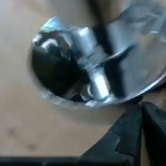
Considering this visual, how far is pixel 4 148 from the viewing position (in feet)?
0.424

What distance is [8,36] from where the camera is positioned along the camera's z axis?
207 mm

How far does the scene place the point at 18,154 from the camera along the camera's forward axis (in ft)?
0.405

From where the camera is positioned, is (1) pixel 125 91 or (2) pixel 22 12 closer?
(1) pixel 125 91

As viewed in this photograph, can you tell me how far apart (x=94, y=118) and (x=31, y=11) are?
0.150 meters

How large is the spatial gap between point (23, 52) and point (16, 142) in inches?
3.20

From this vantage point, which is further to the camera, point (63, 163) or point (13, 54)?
point (13, 54)

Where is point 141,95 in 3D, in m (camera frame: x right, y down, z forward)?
(0.032, 0.007, 0.114)

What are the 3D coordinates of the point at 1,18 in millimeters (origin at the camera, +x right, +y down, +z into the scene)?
(-82, -66, 233)

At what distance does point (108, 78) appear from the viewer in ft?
0.393

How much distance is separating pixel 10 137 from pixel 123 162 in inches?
4.34

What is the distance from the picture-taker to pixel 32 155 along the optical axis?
12.0 centimetres

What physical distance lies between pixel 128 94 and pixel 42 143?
0.180 ft

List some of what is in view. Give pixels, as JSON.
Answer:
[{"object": "round disc", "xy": [105, 58]}]

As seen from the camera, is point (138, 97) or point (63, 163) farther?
point (138, 97)

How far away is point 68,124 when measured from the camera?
0.125 m

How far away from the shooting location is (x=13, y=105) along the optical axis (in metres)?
0.149

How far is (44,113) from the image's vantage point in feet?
0.448
